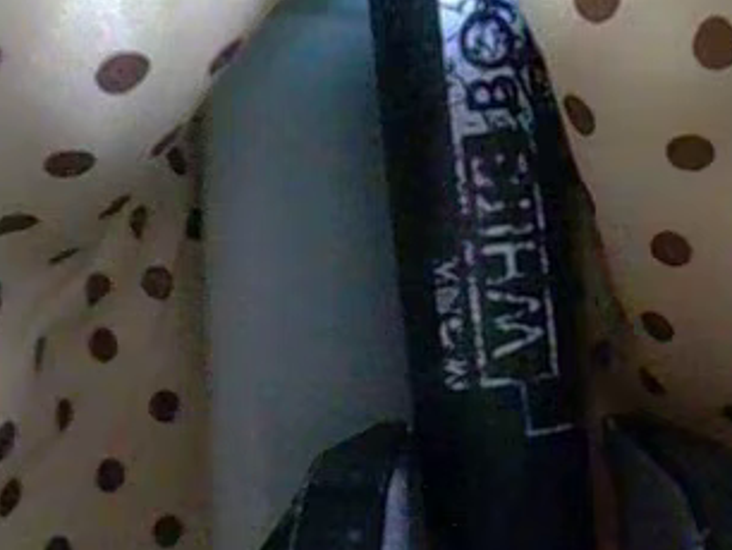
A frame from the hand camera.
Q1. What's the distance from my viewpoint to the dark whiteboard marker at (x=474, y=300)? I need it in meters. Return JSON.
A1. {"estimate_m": 0.089}

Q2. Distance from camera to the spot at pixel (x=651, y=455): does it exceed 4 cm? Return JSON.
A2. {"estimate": true}

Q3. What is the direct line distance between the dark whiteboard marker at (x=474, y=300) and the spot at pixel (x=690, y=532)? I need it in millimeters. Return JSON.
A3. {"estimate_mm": 30}

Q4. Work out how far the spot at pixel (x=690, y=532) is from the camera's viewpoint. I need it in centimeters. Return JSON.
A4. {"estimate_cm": 7.0}

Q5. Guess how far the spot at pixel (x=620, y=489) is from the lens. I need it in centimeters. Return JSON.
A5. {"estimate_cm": 8.9}

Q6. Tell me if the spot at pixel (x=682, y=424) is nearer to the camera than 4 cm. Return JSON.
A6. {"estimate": false}

